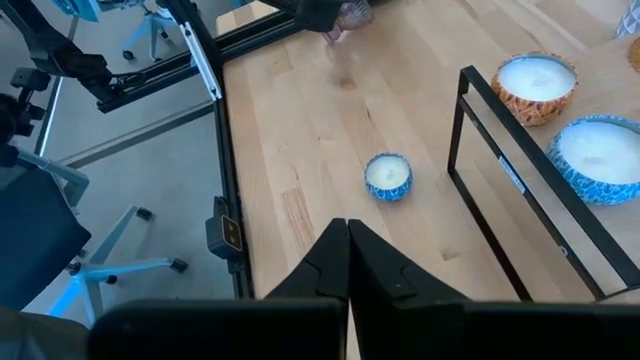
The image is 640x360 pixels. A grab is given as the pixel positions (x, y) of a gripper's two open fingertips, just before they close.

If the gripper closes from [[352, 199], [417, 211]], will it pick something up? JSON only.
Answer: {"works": false, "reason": "slips"}

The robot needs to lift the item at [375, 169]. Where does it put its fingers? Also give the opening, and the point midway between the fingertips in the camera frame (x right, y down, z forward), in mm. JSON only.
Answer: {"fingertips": [[359, 187], [419, 177]], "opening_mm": 82, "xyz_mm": [96, 6, 444]}

